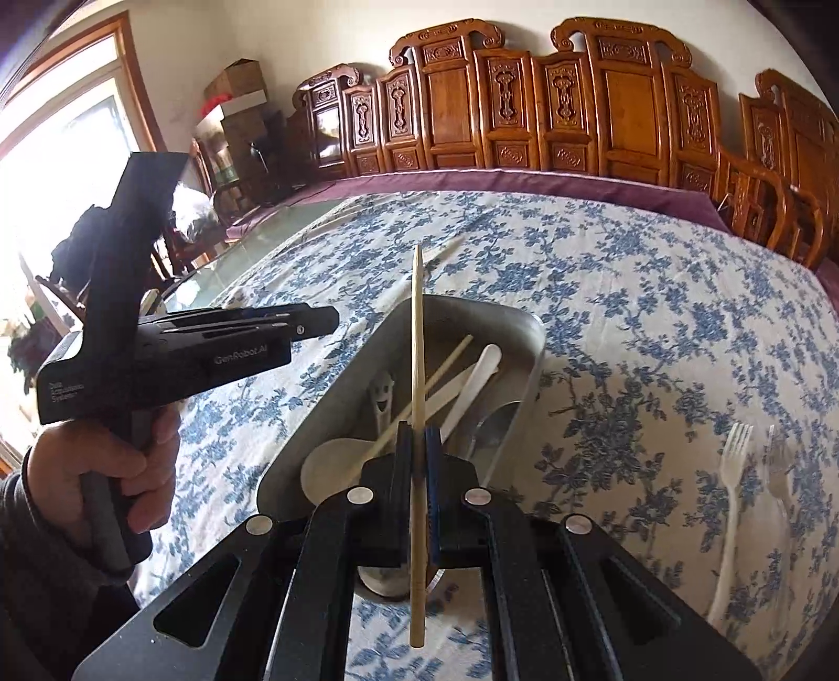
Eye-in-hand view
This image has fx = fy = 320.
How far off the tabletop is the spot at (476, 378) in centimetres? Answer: roughly 2.3 cm
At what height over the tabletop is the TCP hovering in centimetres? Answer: roughly 9.1 cm
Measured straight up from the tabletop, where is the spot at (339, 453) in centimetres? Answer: roughly 2.6 cm
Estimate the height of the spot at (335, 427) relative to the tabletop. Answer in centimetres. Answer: roughly 2.9 cm
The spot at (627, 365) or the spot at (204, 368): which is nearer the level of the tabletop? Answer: the spot at (627, 365)
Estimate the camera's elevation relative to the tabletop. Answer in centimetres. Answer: roughly 20.6 cm
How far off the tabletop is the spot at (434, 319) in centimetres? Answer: roughly 3.3 cm
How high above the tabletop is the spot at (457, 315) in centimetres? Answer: roughly 3.7 cm
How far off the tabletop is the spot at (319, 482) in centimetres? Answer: roughly 3.1 cm
